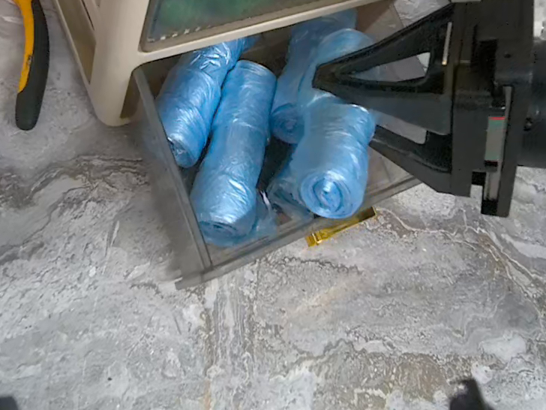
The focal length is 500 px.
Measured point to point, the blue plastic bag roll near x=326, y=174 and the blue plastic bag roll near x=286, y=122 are 0.06 m apart.
